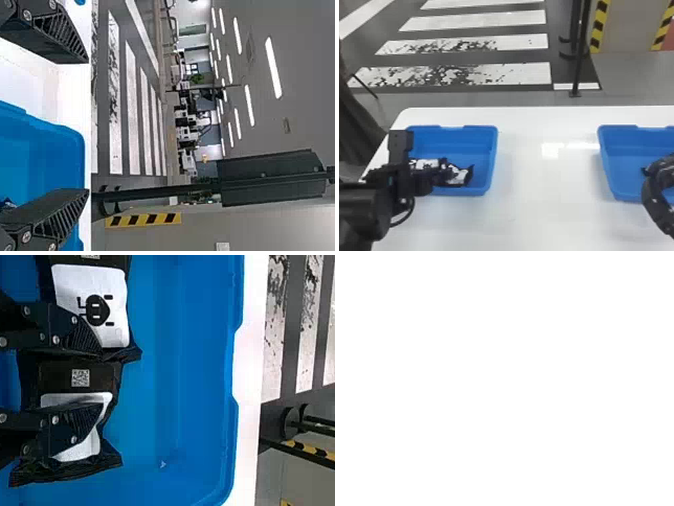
Input: Is the spot at pixel (313, 318) more than 120 centimetres from where the picture was taken? (yes/no)
Output: Yes
Input: What distance separates the spot at pixel (151, 350) from the camera?
Output: Depth: 26.3 centimetres.
Input: Of the spot at pixel (301, 392) and the pouch located at (80, 378), which one is farther from the camera?
Output: Farther: the spot at pixel (301, 392)
Input: Of the two, the spot at pixel (284, 291) and the spot at pixel (160, 380), which is closest to the camera?
Output: Looks like the spot at pixel (160, 380).
Input: Who's farther from the camera here, the spot at pixel (35, 289) or the spot at pixel (189, 462)?
Output: The spot at pixel (189, 462) lies farther out.
